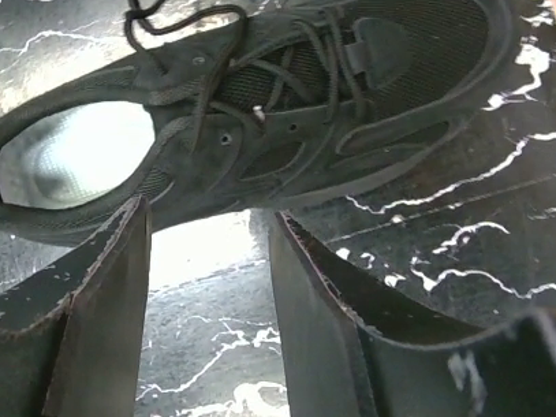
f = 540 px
With respect to the gripper, is the shoe located on the left or on the right?
Right

how far forward must the claw go to be level with the shoe
[centimeters]
7.8 cm

